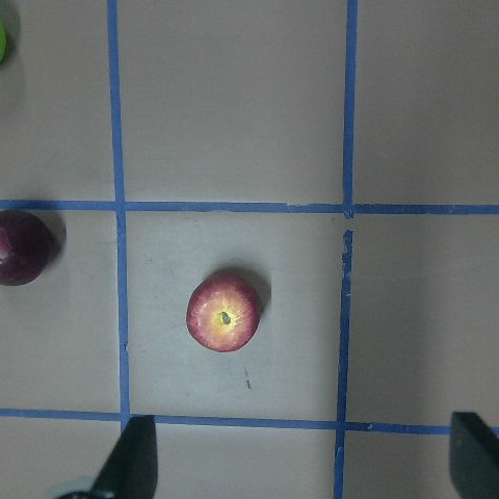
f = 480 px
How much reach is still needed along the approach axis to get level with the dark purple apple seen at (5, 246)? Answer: approximately 28.7cm
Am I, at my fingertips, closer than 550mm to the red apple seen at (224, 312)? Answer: yes
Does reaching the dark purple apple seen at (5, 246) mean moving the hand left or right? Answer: left
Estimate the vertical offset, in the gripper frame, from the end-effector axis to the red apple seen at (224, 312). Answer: down: 3.5cm
